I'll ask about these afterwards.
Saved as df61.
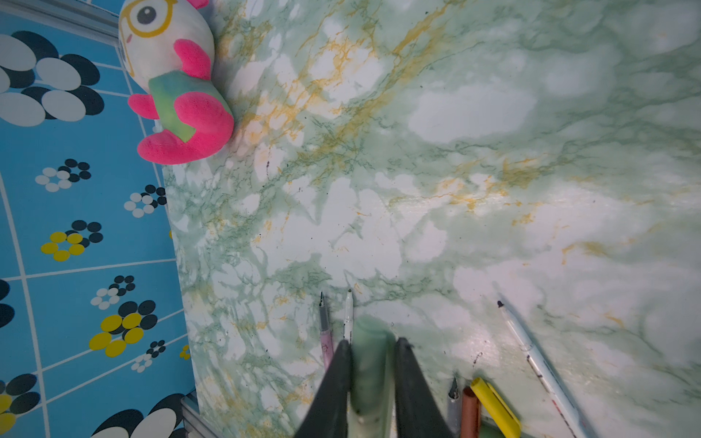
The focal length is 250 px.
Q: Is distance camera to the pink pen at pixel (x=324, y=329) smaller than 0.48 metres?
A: yes
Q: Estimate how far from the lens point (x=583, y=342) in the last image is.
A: 0.155 metres
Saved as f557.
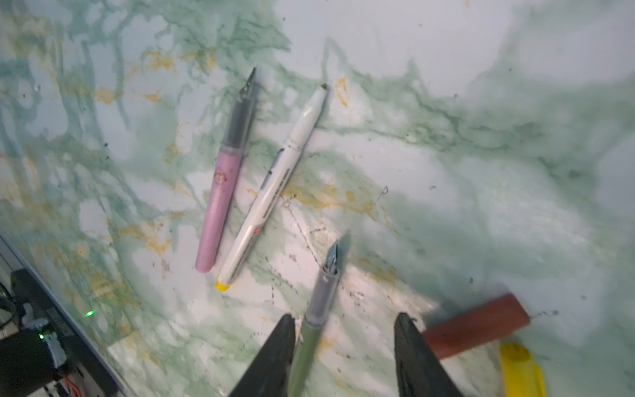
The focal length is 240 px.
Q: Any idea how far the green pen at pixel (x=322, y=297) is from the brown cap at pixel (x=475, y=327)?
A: 0.070 metres
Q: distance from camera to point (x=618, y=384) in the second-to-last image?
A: 0.149 metres
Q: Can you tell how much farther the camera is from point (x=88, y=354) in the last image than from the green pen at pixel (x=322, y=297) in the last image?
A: 0.165 metres
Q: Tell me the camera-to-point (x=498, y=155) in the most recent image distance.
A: 0.083 metres
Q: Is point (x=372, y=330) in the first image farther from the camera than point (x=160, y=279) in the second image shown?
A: no
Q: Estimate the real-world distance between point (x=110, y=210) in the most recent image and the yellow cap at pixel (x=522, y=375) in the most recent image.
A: 0.290 metres
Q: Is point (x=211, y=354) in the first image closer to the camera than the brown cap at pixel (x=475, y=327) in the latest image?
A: no
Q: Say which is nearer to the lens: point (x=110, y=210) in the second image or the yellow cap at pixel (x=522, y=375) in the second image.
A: the yellow cap at pixel (x=522, y=375) in the second image
